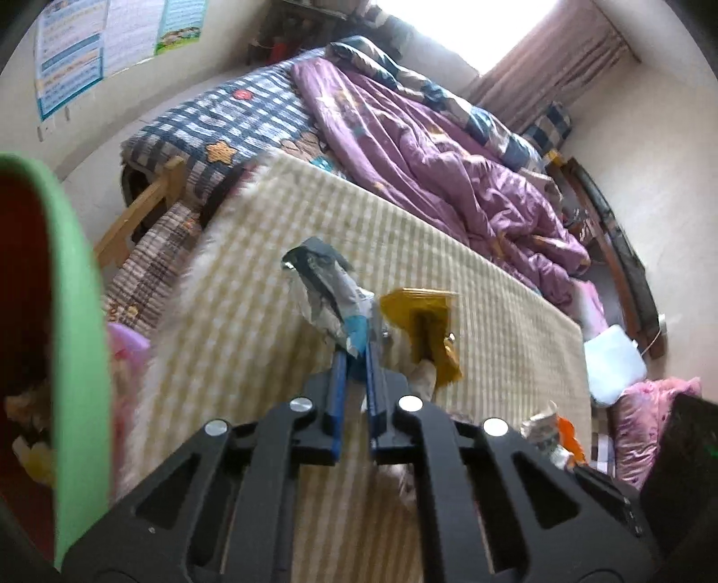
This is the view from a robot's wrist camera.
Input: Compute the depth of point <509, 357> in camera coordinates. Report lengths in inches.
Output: roughly 9.2 inches
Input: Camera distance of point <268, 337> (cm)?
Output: roughly 14.3 centimeters
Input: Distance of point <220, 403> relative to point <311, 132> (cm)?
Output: roughly 92.3 centimeters
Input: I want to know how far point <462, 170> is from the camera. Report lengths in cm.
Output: roughly 84.6 centimeters
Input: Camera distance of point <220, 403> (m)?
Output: roughly 0.115 meters
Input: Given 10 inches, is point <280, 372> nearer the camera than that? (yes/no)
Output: yes
